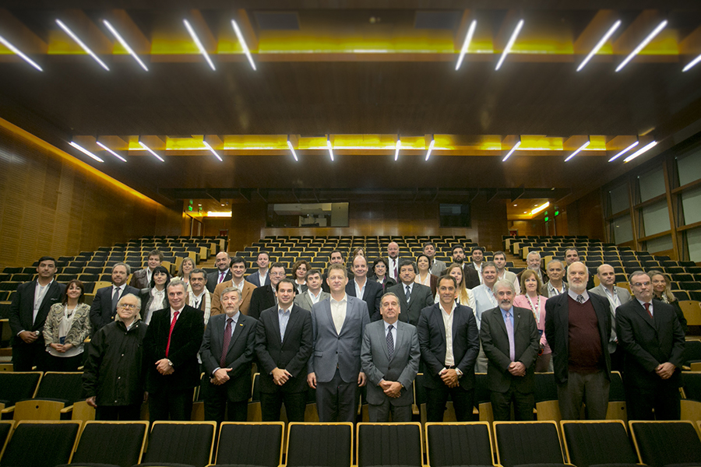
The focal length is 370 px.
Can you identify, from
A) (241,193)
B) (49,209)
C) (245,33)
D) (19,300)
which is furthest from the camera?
(241,193)

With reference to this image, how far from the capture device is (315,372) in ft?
8.07

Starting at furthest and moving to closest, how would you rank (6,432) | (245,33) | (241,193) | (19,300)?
1. (241,193)
2. (245,33)
3. (19,300)
4. (6,432)

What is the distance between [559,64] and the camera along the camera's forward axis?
15.0 ft

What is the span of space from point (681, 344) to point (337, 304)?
224 cm

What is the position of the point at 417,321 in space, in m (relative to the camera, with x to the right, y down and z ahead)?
(0.54, 0.71, 2.98)

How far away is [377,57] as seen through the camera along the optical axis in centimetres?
449

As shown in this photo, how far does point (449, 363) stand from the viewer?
7.98 feet

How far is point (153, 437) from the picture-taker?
2.04 m

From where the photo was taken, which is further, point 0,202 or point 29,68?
point 0,202

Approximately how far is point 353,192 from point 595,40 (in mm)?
7609

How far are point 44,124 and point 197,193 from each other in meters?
5.43

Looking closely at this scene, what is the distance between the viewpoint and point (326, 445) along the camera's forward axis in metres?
1.98

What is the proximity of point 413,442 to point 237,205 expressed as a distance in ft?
37.0

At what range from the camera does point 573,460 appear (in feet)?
6.35

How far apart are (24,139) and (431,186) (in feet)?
30.3

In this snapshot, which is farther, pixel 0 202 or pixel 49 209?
pixel 49 209

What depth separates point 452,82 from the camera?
4.92 m

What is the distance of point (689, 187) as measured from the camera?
748cm

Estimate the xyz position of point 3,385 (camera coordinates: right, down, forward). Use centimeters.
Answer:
(-256, 112, 272)

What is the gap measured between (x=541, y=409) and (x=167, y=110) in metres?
6.10

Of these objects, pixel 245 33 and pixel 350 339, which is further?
pixel 245 33

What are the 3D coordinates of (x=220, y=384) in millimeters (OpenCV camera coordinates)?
(-819, 952, 2328)
